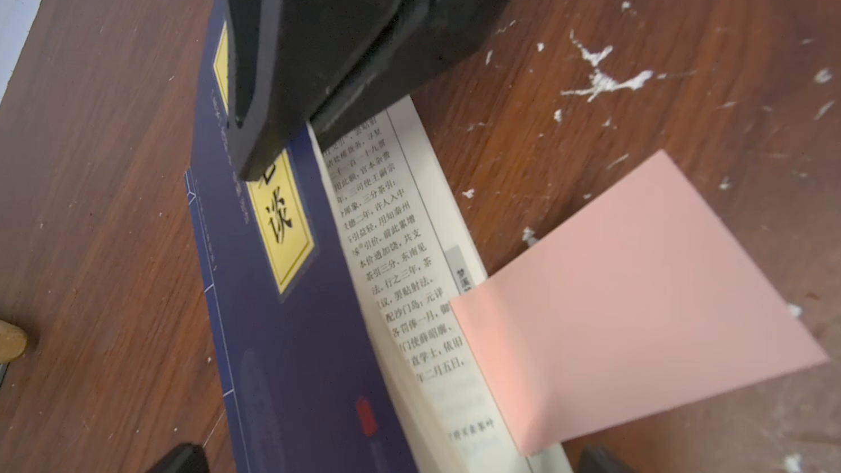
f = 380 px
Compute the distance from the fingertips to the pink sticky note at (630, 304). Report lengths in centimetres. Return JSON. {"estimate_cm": 8.0}
